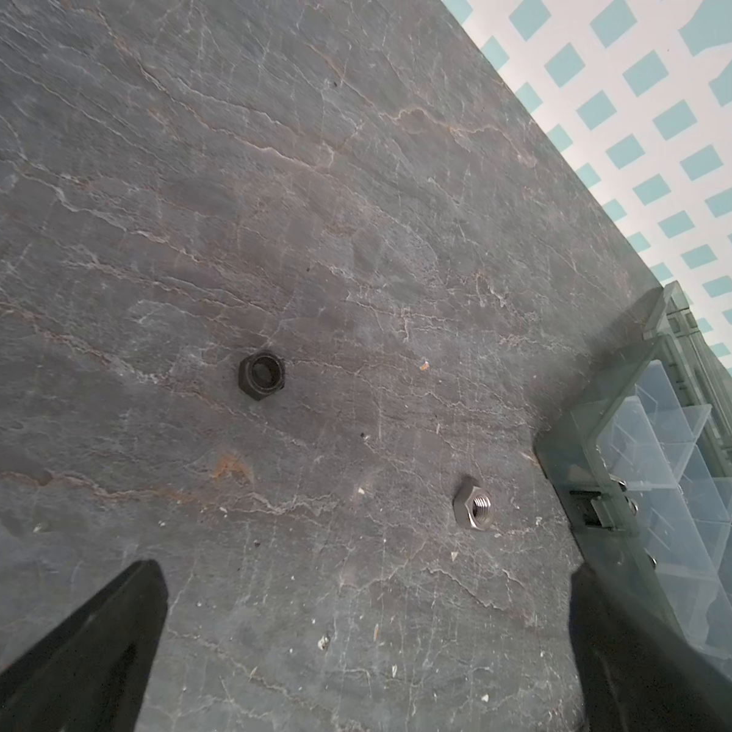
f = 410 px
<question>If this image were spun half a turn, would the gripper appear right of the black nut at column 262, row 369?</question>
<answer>no</answer>
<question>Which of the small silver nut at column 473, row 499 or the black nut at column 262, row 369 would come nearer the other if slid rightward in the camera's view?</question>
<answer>the black nut</answer>
